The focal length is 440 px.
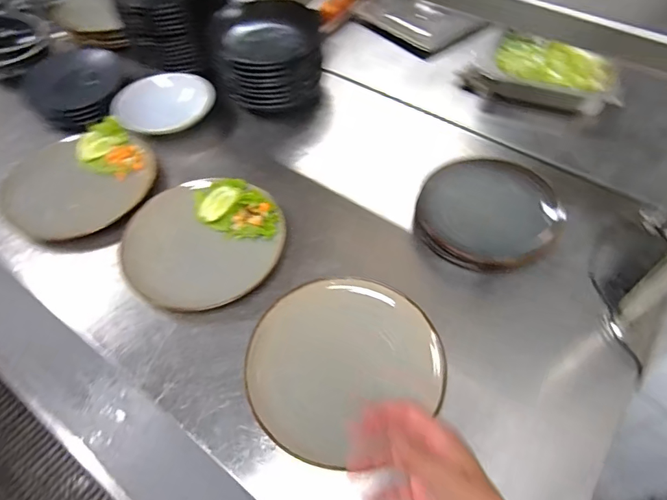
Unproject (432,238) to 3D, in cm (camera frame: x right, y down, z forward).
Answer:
(16.4, -1.8, 73.7)

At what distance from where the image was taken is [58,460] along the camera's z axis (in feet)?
4.262

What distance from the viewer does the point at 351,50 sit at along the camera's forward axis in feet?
3.499

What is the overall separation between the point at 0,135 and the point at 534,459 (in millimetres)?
1123

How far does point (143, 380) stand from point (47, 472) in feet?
3.319

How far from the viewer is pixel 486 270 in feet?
2.311

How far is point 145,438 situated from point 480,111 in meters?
1.321

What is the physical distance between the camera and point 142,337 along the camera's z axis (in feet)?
2.139

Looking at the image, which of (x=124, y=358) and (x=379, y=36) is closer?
(x=124, y=358)

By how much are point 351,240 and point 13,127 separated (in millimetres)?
762

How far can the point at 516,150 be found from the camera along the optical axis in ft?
2.901

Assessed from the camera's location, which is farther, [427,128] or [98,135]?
[427,128]

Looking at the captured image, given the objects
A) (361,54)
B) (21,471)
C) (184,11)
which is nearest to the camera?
(184,11)

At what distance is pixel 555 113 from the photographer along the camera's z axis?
0.949 meters

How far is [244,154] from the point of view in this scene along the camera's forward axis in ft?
3.021

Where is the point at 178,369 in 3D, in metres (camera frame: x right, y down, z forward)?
(-0.219, 0.168, 0.621)

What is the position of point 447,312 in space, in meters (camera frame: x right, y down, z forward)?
(0.175, 0.096, 0.682)

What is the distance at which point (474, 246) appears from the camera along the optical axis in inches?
28.04

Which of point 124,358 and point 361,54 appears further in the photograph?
point 361,54

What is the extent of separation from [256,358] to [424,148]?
0.596 meters

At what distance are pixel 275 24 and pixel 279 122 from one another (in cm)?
19.0

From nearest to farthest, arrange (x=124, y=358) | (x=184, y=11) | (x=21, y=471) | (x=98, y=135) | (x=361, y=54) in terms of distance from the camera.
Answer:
(x=124, y=358)
(x=98, y=135)
(x=184, y=11)
(x=361, y=54)
(x=21, y=471)

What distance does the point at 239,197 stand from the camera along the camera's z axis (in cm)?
76.0
